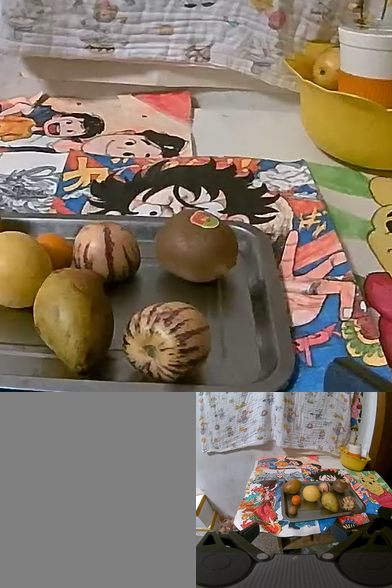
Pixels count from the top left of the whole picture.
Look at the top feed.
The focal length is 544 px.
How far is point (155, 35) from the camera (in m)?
0.65
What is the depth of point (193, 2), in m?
0.62
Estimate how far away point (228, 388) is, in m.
0.32
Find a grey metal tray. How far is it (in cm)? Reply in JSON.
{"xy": [252, 312], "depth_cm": 39.8}
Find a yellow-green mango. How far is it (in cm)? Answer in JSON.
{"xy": [72, 319], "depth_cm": 33.4}
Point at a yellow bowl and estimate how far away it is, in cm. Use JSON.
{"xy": [379, 131], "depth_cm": 52.2}
